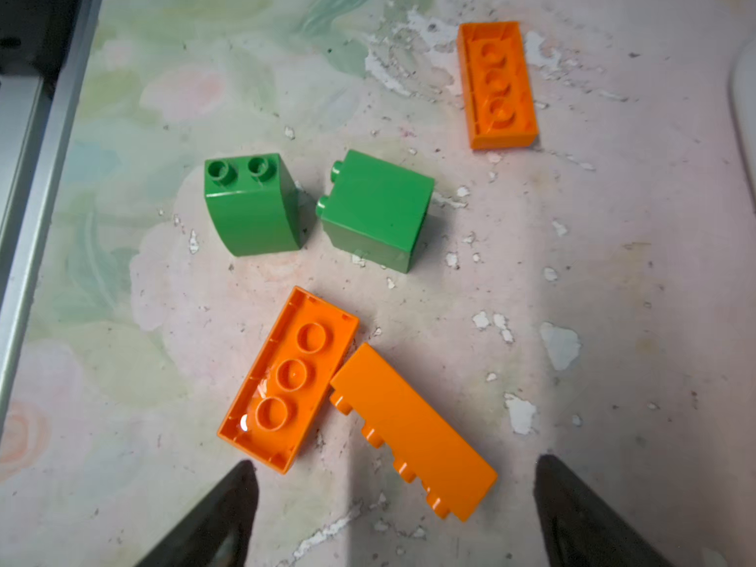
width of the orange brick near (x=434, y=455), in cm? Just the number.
2.0

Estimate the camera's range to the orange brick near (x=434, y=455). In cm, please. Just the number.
11.5

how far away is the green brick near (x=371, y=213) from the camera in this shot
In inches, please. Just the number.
5.3

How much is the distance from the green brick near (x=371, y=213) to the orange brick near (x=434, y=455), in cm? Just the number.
8.6

